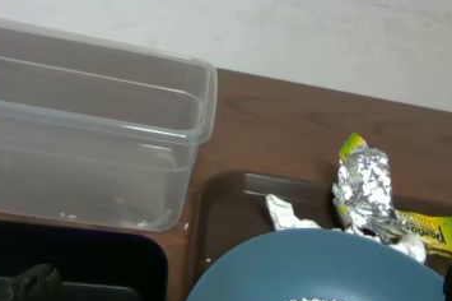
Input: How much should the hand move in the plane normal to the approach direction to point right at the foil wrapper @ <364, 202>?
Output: 9.7 cm right, then 13.6 cm down
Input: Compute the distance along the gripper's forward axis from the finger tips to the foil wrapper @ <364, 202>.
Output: ~22.9 cm
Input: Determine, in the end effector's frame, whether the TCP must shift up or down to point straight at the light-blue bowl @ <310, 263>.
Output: down
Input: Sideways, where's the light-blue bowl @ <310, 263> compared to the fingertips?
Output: 4.0 cm right
